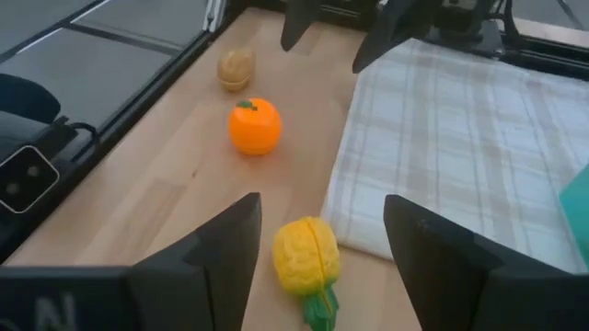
[request] Express the location of the yellow toy pineapple relative to the camera as a 3D vector in millimeters, with the axes being x forward, y right, z down.
[reply] [205, 9, 62]
